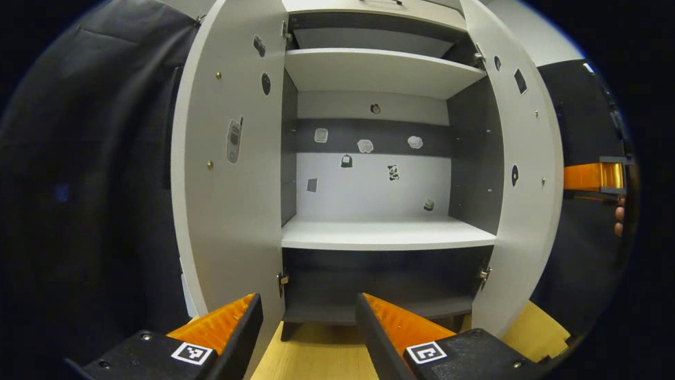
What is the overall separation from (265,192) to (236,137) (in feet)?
0.39

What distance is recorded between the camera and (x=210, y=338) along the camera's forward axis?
7.0cm

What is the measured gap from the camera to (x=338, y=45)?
55.9cm

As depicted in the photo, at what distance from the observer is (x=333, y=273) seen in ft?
2.01

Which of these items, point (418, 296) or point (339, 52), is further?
point (418, 296)

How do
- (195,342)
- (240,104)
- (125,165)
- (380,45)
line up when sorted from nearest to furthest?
(195,342)
(240,104)
(125,165)
(380,45)

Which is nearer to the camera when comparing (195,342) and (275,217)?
(195,342)

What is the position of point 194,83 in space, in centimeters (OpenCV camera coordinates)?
(-10.8, -9.9, 12.7)

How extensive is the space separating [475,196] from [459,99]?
1.109 ft

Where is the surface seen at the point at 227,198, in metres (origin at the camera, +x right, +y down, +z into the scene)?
(-0.107, 0.009, 0.195)

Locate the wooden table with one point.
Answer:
[310,378]

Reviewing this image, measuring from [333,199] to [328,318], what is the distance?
1.258 ft

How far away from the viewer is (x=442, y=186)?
0.67m

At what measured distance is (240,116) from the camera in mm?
215

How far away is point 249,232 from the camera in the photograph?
0.25m

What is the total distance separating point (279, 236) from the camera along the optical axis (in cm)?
37.8

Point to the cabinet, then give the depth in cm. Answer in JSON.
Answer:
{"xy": [382, 157], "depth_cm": 65.3}

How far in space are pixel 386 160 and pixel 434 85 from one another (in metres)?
0.31

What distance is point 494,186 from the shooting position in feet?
1.38
